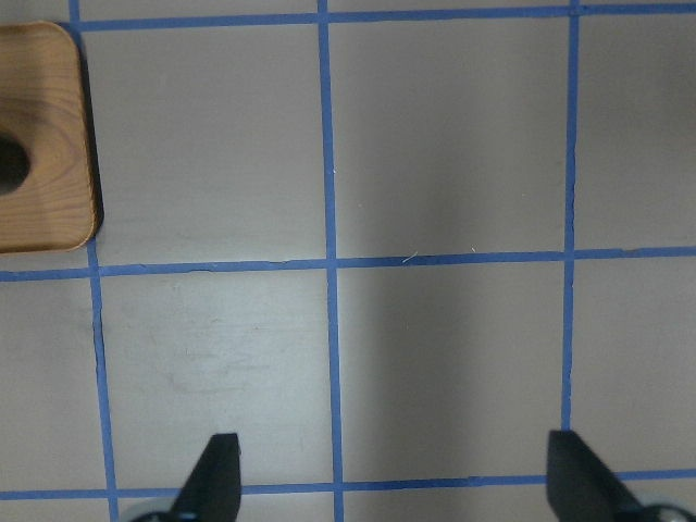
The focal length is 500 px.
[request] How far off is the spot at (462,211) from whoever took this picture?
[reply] The depth is 0.506 m.
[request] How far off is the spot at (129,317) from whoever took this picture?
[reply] The depth is 0.516 m.
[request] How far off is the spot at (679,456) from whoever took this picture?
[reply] The depth is 0.533 m.
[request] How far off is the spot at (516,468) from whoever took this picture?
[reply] The depth is 0.534 m.
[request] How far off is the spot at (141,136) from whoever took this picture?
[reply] The depth is 0.498 m.
